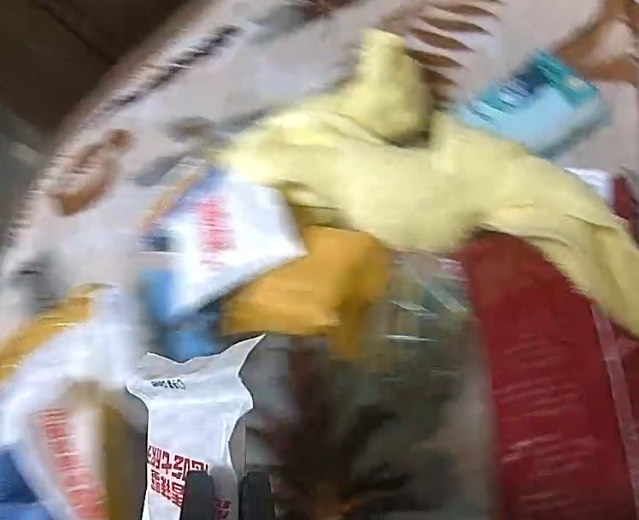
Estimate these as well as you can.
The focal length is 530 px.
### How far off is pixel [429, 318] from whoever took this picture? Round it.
Approx. 22 centimetres.

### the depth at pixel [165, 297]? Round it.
Approx. 27 centimetres.

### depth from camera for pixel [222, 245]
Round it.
Approx. 25 centimetres.

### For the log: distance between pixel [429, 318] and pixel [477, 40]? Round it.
Approx. 19 centimetres.

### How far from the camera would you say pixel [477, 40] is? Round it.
Approx. 30 centimetres.

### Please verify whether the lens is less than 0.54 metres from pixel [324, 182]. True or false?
True.

